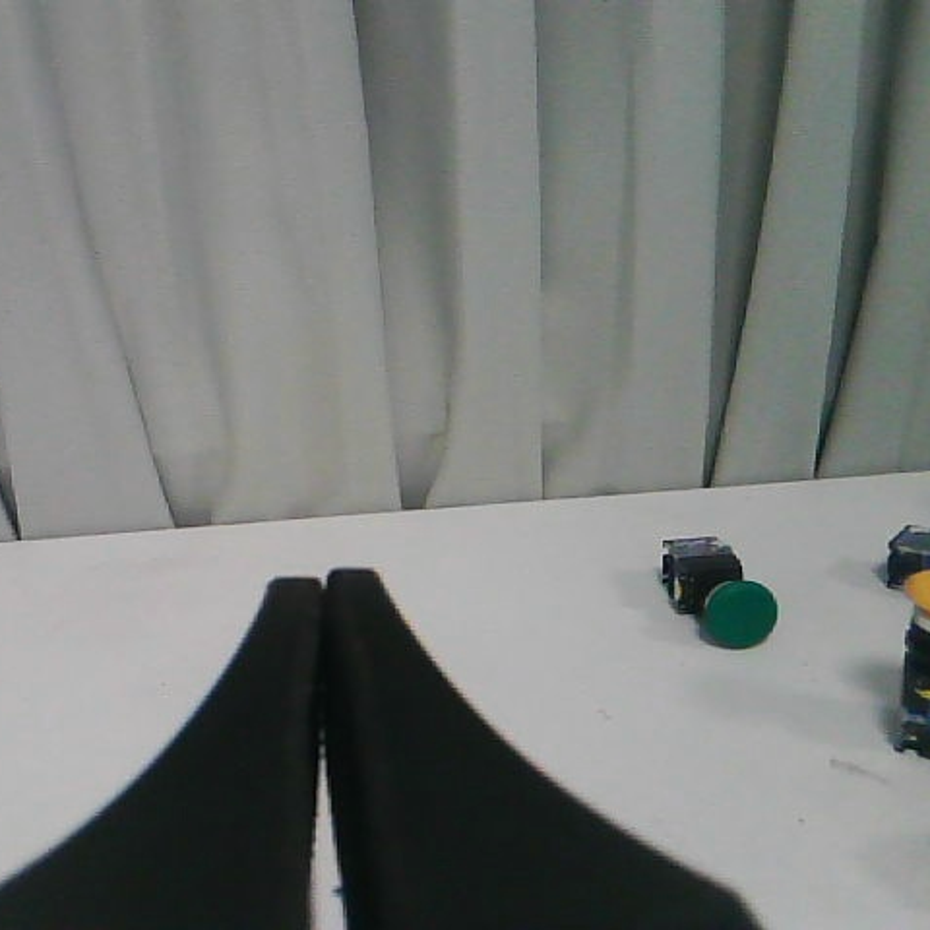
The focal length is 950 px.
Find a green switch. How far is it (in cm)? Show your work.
Location: (717, 591)
Opposite edges: (702, 614), (777, 614)
Apparent span = 777 - 702 = 75 px
Physical span ≈ 3.8 cm
Distance from the camera = focal length · physical span / apparent span = 950 · 3.8 / 75 = 48.1 cm
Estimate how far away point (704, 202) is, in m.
0.612
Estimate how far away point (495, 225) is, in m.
0.602
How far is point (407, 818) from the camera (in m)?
0.066
